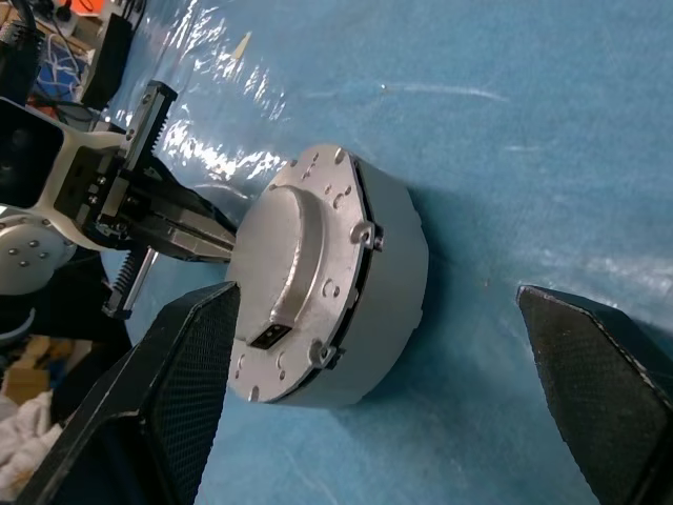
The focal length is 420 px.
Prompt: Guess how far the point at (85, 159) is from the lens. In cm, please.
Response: 19 cm

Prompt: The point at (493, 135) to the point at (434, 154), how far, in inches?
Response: 1 in

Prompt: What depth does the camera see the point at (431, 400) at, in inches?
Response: 5 in

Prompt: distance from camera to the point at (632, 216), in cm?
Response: 10 cm

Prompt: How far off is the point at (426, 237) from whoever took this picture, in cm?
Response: 15 cm

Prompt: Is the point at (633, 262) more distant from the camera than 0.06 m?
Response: yes

